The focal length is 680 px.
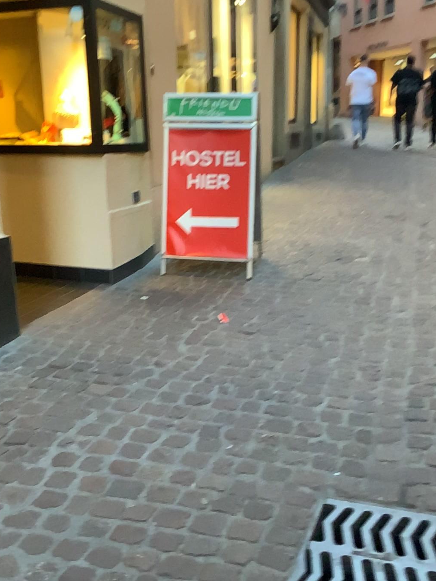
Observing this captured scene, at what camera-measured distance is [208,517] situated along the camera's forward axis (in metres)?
1.96

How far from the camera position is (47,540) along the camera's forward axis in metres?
1.87

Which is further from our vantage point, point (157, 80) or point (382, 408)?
point (157, 80)

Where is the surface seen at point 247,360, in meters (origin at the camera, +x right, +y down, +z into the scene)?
(0.13, 0.31, 3.06)

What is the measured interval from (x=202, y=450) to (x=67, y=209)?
249 cm

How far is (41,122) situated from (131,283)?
1.23 meters

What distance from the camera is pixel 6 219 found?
441 cm

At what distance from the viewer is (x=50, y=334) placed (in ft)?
11.2

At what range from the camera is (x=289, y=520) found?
1964 mm

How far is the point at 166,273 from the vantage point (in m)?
4.45

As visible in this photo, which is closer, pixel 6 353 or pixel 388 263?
pixel 6 353

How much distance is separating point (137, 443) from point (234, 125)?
2645mm

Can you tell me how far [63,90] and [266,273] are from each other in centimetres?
174

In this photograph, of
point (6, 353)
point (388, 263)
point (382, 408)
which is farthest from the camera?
point (388, 263)

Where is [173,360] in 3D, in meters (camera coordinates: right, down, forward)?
(-0.20, 0.31, 3.08)

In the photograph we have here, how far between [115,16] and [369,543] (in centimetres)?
337

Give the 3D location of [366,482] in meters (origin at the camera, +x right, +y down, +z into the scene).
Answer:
(0.47, 0.61, 2.15)

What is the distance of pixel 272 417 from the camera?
100 inches

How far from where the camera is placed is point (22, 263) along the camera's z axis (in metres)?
4.47

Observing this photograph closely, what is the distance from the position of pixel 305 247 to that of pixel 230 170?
2.87ft

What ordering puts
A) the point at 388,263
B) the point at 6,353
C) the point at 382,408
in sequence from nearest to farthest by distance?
the point at 382,408
the point at 6,353
the point at 388,263

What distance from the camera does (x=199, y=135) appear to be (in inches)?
177
